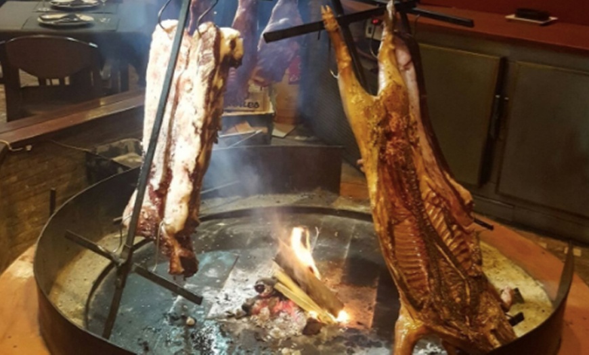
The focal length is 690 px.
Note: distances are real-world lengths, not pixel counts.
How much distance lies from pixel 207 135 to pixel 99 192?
1077mm

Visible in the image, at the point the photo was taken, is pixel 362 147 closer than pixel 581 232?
Yes

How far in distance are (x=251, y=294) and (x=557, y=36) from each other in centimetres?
263

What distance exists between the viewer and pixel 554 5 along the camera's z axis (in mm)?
4828

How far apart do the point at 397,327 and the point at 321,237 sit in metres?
1.27

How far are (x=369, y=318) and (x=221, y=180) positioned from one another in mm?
1452

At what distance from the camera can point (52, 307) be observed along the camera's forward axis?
234 centimetres

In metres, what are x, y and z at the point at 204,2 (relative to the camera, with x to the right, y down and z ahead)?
(-0.36, -0.70, 2.77)

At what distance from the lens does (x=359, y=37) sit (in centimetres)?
509

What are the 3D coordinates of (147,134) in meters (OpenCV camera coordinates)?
(-0.55, -0.16, 2.57)

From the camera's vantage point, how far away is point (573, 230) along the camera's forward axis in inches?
179

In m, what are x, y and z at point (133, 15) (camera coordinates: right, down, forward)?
(-1.40, -1.40, 6.01)

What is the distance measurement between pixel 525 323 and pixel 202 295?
4.58ft

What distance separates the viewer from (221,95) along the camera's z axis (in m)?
2.46

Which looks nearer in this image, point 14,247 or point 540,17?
point 14,247

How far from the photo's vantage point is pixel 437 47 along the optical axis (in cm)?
458

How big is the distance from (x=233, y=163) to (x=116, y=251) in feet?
2.73

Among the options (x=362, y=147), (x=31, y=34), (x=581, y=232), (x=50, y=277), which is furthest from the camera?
(x=31, y=34)

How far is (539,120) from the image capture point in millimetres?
4340

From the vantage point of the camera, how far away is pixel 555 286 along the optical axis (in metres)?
3.15

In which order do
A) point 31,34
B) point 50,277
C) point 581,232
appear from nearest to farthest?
1. point 50,277
2. point 581,232
3. point 31,34

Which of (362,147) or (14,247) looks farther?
(14,247)

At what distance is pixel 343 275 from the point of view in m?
3.25
